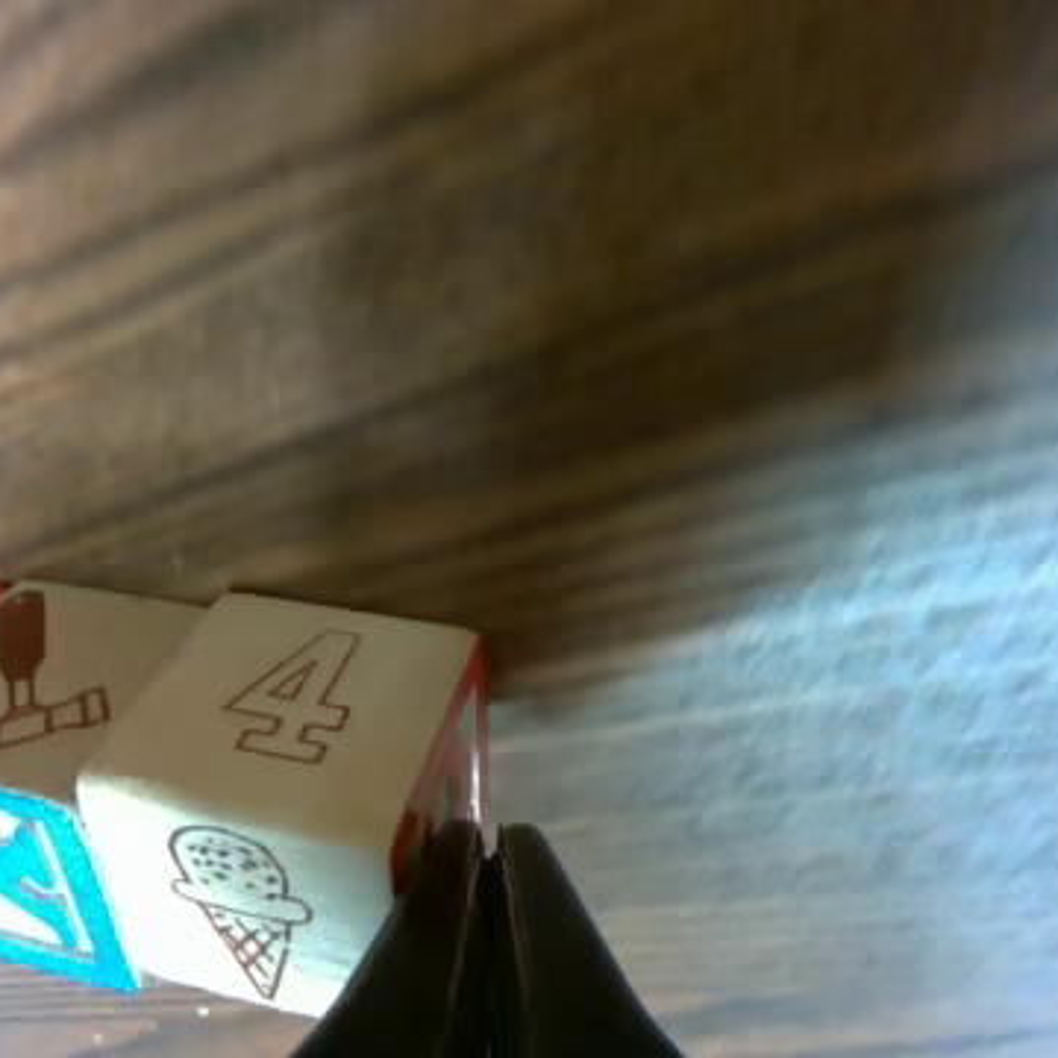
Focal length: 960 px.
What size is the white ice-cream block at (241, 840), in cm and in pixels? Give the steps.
Real size ≈ 4.5 cm
Opposite edges: (139, 967), (416, 625)
Size in the image = sqrt((416 - 139)^2 + (967 - 625)^2) = 440 px
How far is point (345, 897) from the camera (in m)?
0.083
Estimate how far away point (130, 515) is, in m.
0.107
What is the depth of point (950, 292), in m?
0.073
